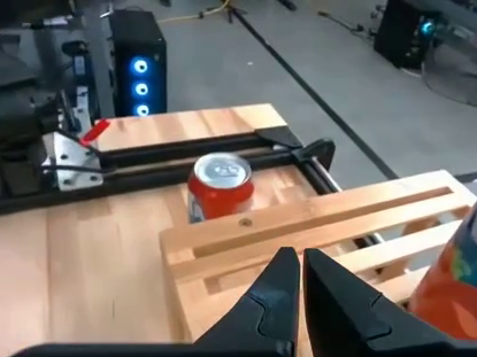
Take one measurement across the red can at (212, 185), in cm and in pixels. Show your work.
Real size ≈ 6.0 cm
Opposite edges: (190, 191), (250, 176)
Size in the image = √((250 − 190)² + (191 − 176)²) = 62 px
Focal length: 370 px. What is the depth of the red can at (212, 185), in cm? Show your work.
Depth = focal length × real size / size in the image = 370 × 6.0 / 62 = 35.8 cm
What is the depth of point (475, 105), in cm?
291.1
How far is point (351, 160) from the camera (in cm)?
213.3
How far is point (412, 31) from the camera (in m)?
3.038
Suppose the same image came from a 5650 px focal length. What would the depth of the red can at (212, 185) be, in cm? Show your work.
Depth = focal length × real size / size in the image = 5650 × 6.0 / 62 = 546.8 cm
